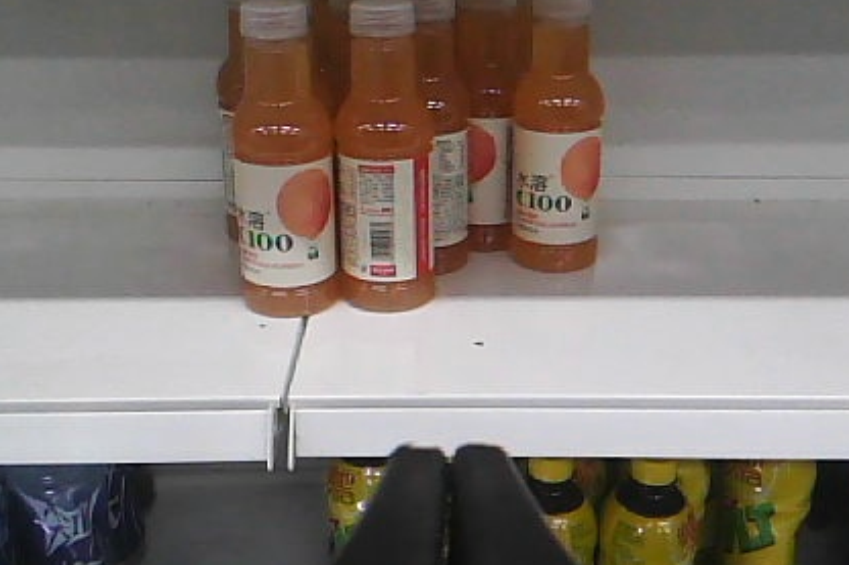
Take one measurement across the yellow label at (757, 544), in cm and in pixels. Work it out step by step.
Physical size: about 6.0 cm
Edges: (716, 540), (795, 548)
Size in pixels = sqrt((795 - 716)^2 + (548 - 540)^2) = 79 px
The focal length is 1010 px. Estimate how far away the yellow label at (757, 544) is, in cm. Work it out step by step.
Distance = focal length * physical size / size in pixels = 1010 * 6.0 / 79 = 76.7 cm
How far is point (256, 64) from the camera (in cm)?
61.7
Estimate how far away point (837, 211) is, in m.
0.856
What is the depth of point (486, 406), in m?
0.574
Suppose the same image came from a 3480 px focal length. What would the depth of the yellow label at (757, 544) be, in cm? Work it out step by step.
Distance = focal length * physical size / size in pixels = 3480 * 6.0 / 79 = 264.3 cm
